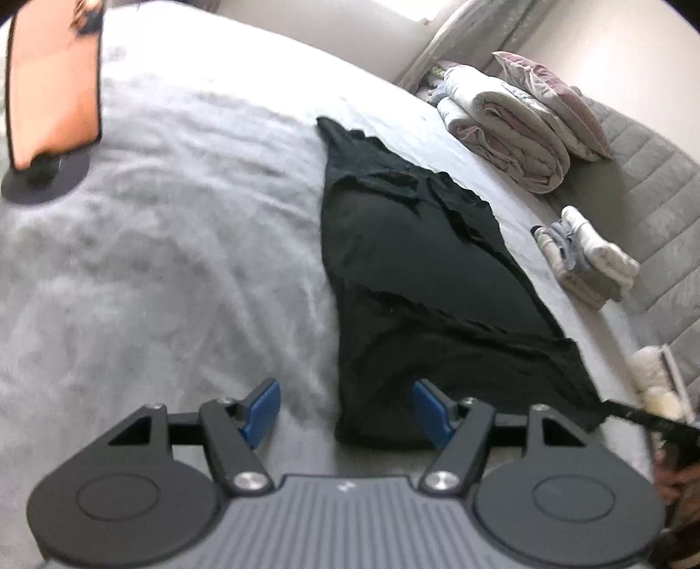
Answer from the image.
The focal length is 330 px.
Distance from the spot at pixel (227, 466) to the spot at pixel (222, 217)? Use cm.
19.2 centimetres
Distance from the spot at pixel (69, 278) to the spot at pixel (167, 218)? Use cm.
8.0 centimetres
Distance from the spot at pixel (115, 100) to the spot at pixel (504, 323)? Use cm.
50.0 centimetres
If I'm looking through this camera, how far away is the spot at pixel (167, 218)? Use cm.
18.9 centimetres
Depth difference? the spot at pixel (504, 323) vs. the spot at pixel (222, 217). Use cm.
10.3 centimetres
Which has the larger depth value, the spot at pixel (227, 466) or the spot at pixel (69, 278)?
the spot at pixel (69, 278)
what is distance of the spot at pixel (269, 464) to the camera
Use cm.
13.7 centimetres
